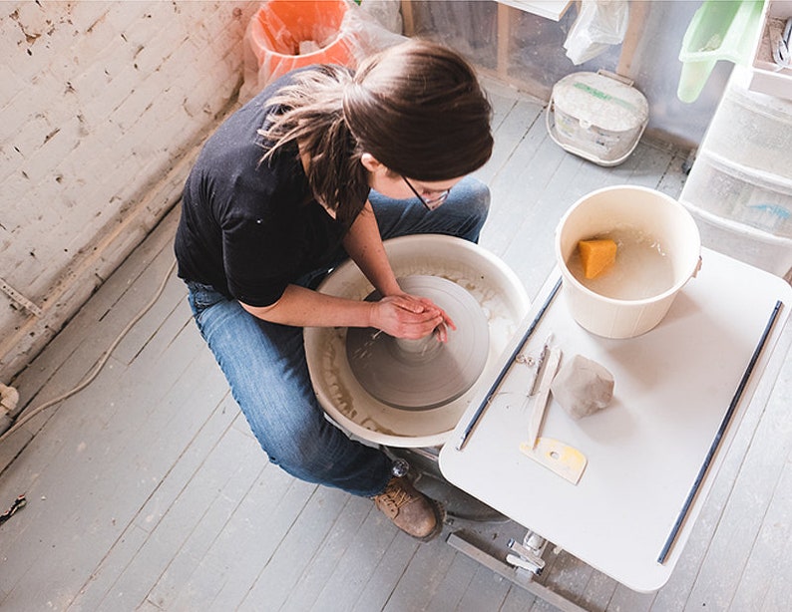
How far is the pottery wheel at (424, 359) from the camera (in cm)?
133.4
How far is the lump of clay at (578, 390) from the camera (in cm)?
99.7
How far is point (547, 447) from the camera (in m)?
1.005
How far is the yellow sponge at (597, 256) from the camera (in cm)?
109.0
